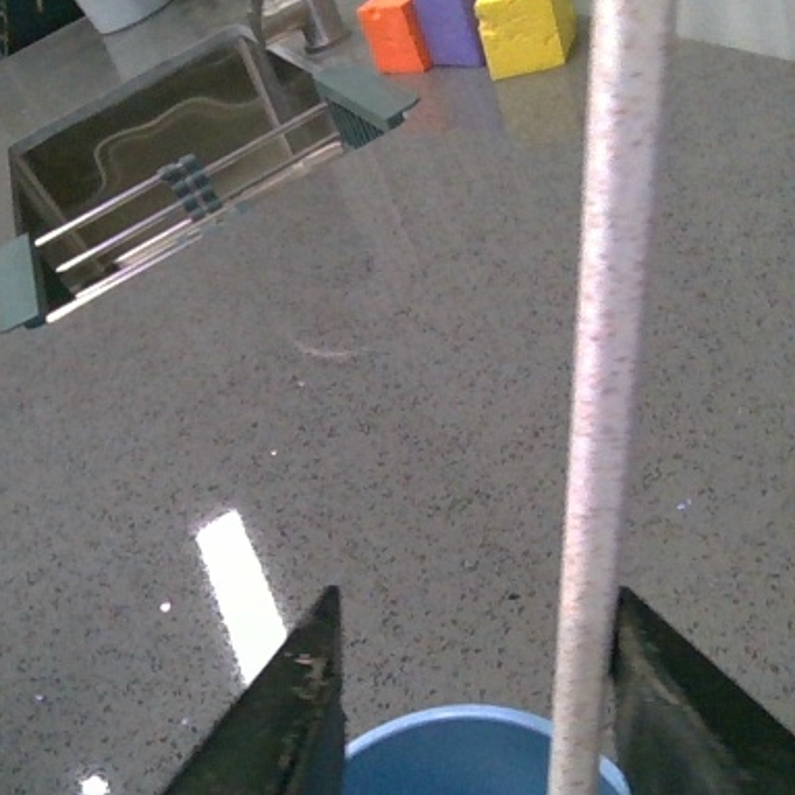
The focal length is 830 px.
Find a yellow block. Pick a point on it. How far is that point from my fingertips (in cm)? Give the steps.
Where the fingertips would meet: at (458, 608), depth ≈ 10.0 cm
Yellow block: at (524, 7), depth ≈ 59.0 cm
Forward = object depth − fingertip depth = 59.0 − 10.0 = 49.0 cm
Right of the fingertips ≈ 8.6 cm
Down from the fingertips ≈ -32.1 cm
Straight-line distance = √(forward² + right² + down²) = √(49.0² + 8.6² + (-32.1)²) = 59.2 cm
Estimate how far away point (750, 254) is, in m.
0.384
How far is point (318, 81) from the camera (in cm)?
79.4
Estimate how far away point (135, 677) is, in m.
0.334
